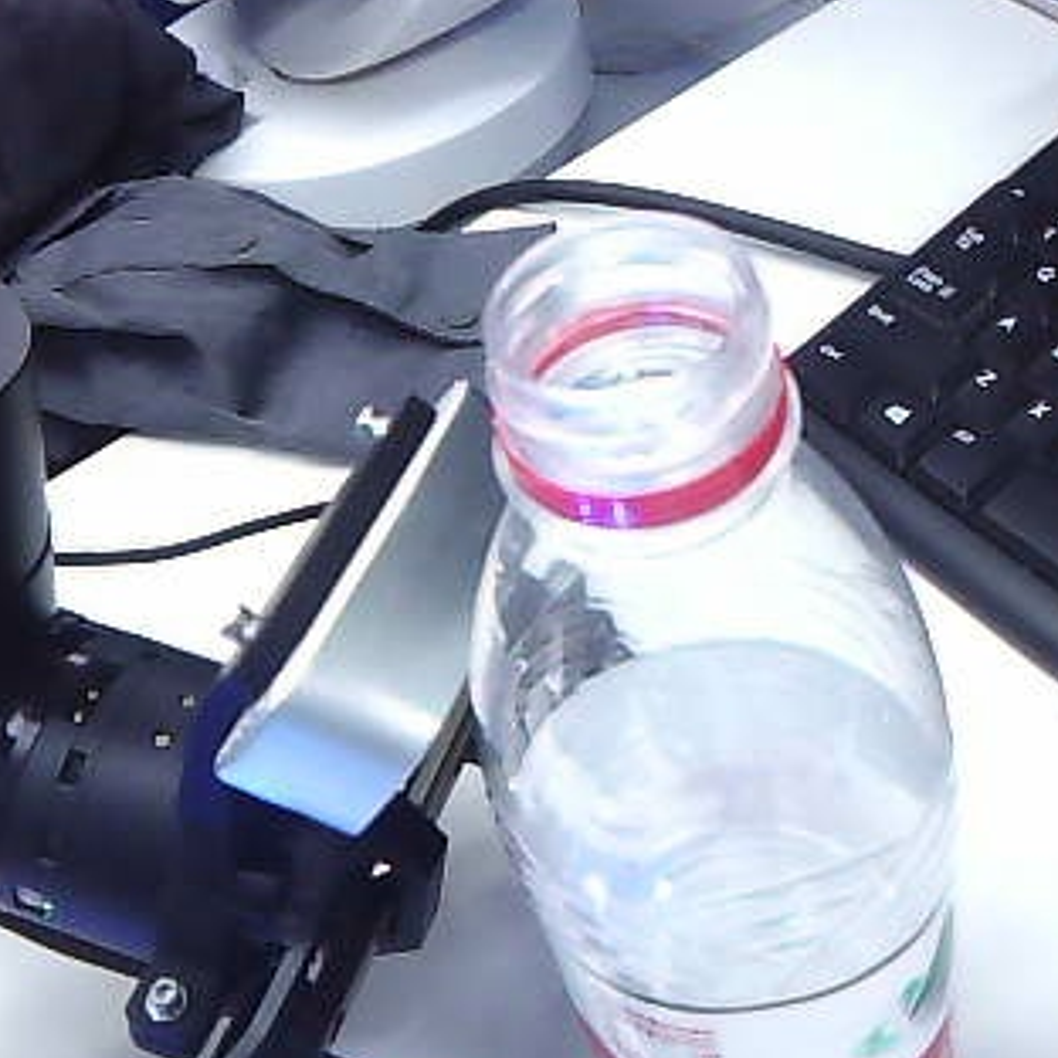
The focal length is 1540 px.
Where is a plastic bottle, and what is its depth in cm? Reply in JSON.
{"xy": [717, 747], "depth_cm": 17.6}
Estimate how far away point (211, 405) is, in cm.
47.5
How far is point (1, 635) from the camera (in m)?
0.262
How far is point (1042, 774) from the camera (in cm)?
36.6
